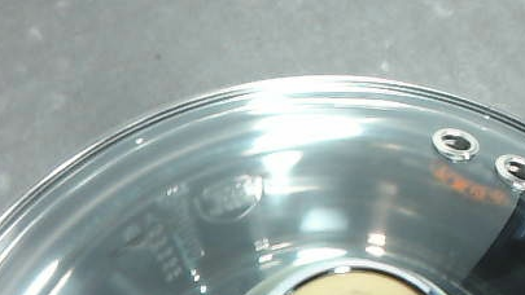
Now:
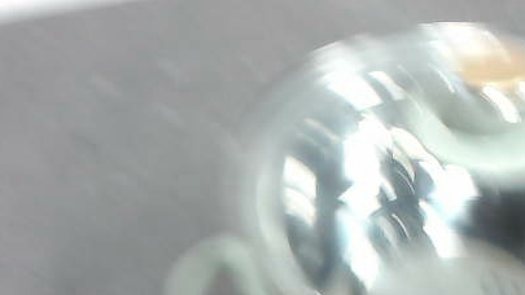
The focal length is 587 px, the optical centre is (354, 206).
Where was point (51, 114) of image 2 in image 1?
out of view
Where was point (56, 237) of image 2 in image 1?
out of view
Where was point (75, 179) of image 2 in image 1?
out of view
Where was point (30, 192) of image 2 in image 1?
out of view
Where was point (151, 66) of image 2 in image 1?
out of view
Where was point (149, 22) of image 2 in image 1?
out of view
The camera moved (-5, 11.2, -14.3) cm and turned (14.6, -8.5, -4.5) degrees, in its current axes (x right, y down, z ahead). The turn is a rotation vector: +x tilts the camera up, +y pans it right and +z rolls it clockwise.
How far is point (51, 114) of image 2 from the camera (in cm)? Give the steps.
Match in image 1: out of view, so can't triangulate
Estimated depth ≈ 56.0 cm
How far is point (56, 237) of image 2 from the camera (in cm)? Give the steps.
Match in image 1: out of view, so can't triangulate
Estimated depth ≈ 44.7 cm
